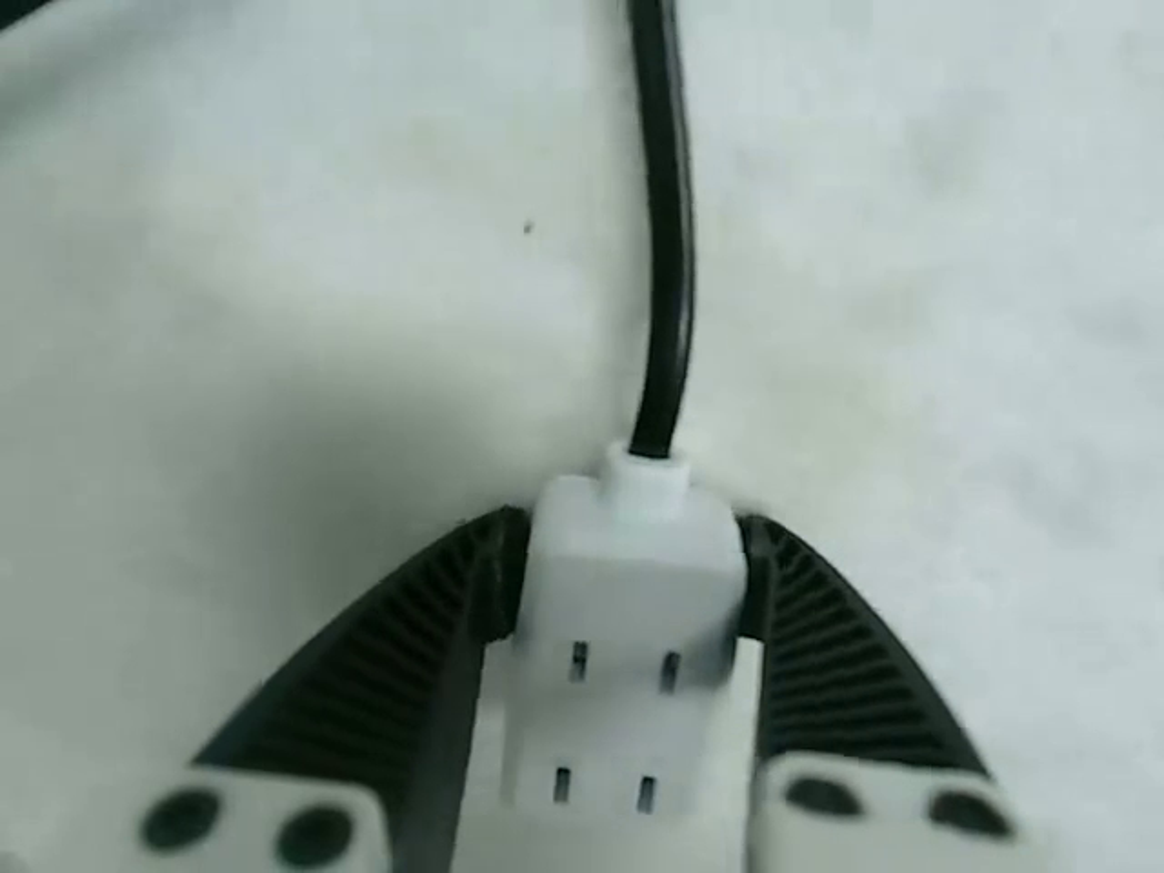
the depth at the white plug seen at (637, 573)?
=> 0.122 m
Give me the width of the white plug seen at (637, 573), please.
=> 0.033 m
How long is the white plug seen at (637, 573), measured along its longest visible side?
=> 0.060 m
